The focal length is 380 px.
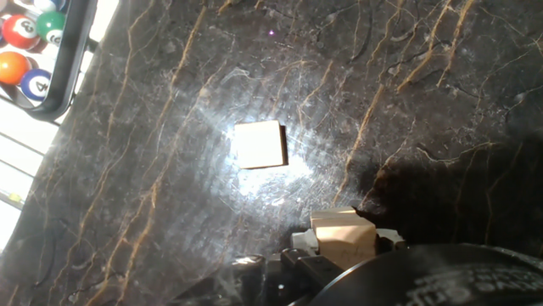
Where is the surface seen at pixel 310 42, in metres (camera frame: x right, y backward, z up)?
(0.025, -0.290, 0.085)

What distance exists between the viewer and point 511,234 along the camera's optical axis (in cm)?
27.3

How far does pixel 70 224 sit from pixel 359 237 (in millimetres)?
227

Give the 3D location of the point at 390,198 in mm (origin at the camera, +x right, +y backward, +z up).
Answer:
(83, -280, -31)

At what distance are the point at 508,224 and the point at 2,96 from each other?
1.314 ft

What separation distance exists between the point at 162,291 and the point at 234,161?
0.367ft

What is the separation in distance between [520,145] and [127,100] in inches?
11.52

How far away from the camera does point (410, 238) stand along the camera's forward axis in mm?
278

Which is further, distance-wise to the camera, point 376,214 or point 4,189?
point 4,189

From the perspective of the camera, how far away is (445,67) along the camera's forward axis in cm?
28.1

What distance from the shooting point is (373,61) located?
285 millimetres

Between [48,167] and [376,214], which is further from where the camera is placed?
[48,167]

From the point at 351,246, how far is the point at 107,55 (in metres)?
0.237

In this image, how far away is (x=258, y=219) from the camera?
0.288 m

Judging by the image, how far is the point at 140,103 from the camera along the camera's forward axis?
298mm

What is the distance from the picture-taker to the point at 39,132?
308mm

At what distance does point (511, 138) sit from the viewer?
27.6 centimetres

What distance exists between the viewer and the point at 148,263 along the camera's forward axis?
0.960 feet

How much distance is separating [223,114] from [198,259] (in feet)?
0.365

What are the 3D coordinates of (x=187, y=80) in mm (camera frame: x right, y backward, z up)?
(-69, -296, 58)
